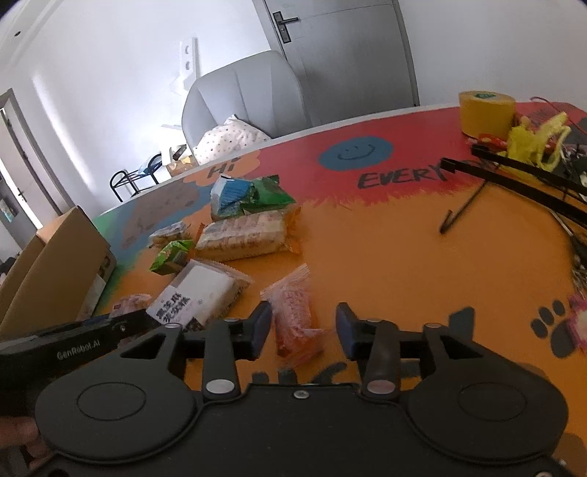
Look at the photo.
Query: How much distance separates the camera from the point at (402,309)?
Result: About 15.9 centimeters.
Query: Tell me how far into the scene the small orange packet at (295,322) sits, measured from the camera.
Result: About 13.8 centimeters.
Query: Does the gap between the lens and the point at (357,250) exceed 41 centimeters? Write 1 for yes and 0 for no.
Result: 0
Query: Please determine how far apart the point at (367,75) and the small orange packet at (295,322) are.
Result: About 185.0 centimeters.
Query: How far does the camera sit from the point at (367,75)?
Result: About 152.9 centimeters.
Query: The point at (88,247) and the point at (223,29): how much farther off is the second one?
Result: About 106.8 centimeters.
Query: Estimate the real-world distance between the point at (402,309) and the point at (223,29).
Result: About 192.3 centimeters.
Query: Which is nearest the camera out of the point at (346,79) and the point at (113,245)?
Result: The point at (113,245).
